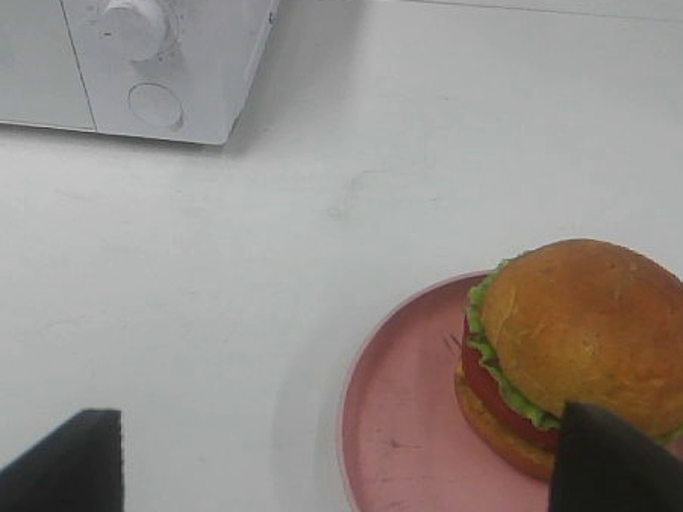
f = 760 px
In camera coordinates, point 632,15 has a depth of 0.686 m.
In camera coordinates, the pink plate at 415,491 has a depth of 0.375 m.
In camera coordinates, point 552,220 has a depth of 0.511 m.
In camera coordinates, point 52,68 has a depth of 0.497 m.
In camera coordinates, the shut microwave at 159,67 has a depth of 0.485 m.
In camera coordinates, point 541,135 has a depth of 0.570 m.
